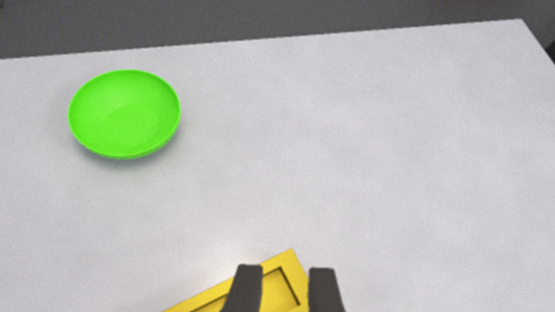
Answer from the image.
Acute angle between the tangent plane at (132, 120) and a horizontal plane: 0 deg
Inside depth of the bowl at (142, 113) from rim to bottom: 1 in
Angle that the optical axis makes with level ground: 59 deg
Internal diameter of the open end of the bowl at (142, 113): 4 in
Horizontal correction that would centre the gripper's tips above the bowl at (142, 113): 9 in
